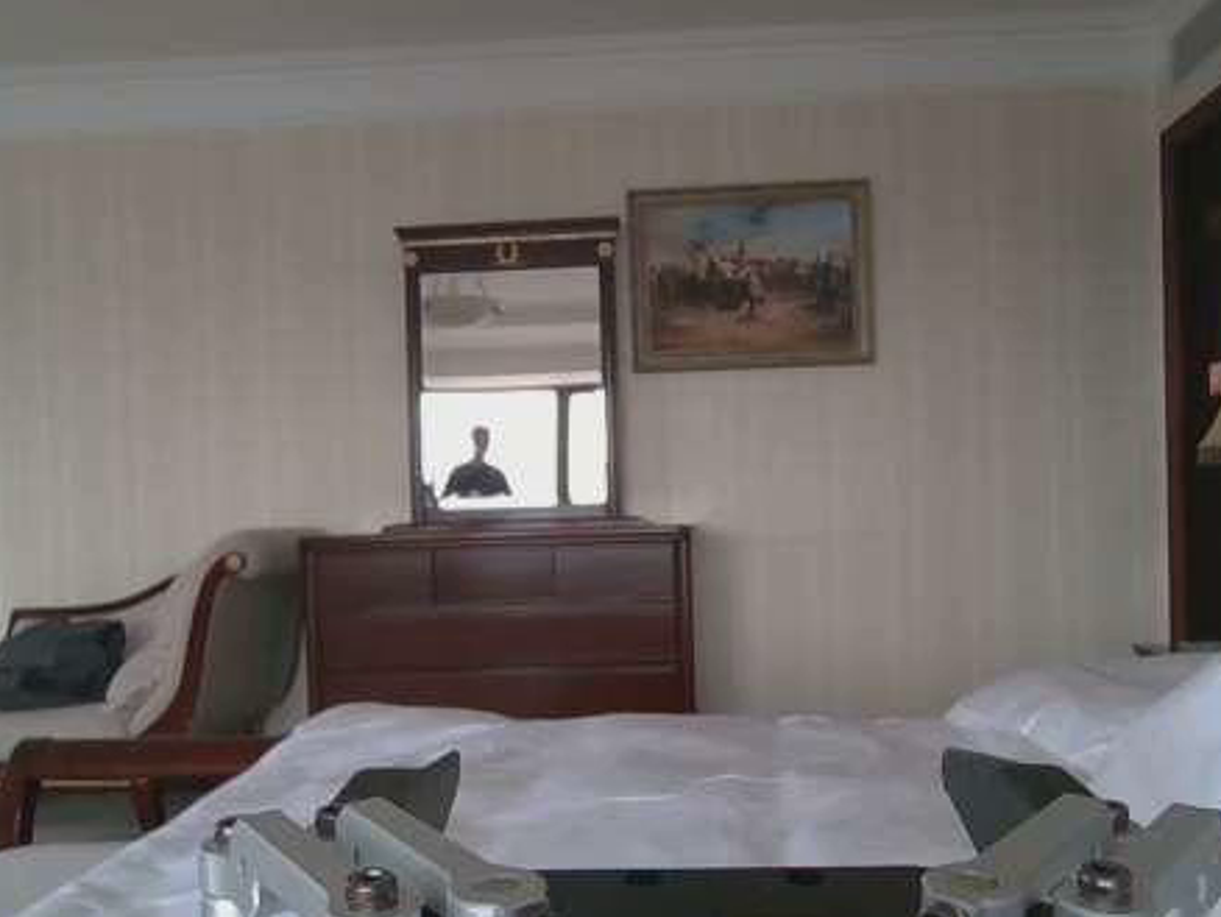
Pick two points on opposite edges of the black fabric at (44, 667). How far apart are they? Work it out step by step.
Actual size ≈ 25.7 cm
Edge pixels: (44, 622), (44, 706)
Size in the image = 706 − 622 = 84 px
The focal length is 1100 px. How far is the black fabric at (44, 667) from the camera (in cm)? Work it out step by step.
Depth = focal length × actual size / size in the image = 1100 × 25.7 / 84 = 336.5 cm
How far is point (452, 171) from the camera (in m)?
3.673
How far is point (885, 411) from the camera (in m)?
3.615
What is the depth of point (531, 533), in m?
3.202
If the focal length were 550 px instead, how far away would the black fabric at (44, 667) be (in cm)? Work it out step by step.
Depth = focal length × actual size / size in the image = 550 × 25.7 / 84 = 168.3 cm
